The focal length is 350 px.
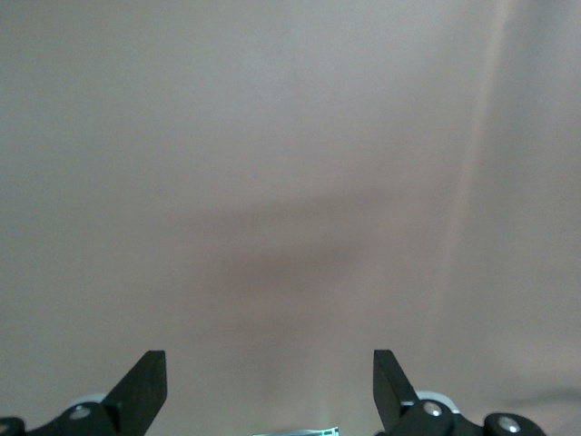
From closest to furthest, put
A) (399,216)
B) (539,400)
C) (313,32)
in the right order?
1. (313,32)
2. (399,216)
3. (539,400)

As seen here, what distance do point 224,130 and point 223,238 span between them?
0.172m

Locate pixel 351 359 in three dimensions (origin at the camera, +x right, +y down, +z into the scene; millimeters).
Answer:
(107, 251, 642)

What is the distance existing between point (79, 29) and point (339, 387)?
2.351ft

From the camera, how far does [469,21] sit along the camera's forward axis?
0.495m

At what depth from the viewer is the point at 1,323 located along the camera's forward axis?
598 millimetres

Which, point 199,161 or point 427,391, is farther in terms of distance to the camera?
point 427,391

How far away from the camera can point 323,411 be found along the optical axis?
674 millimetres

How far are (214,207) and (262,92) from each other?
192 mm

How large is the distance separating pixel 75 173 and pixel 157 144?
13.8 centimetres

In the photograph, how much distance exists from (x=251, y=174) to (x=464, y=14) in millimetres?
381

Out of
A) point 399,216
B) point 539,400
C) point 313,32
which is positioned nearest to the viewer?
point 313,32

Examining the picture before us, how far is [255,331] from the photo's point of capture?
62.4 centimetres

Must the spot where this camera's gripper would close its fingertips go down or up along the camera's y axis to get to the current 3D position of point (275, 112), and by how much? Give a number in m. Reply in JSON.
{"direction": "up", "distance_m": 0.226}

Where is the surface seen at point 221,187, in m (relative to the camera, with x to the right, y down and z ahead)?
(-0.114, -0.054, 0.555)

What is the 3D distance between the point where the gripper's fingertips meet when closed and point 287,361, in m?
0.514

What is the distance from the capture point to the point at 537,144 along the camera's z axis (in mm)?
547

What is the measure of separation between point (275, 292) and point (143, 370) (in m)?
0.479

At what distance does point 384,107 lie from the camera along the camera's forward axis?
1.726 ft

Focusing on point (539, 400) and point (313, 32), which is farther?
point (539, 400)

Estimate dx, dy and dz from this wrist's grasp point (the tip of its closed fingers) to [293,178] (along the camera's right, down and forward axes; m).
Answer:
(0.011, -0.130, 0.389)

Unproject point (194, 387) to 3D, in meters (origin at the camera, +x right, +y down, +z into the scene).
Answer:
(-0.182, 0.306, 0.647)

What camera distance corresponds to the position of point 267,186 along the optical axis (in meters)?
0.556

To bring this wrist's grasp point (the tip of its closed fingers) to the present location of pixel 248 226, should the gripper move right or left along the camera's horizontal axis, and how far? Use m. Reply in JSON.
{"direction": "left", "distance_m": 0.063}

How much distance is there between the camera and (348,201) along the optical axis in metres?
0.565

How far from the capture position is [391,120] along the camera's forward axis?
0.532m
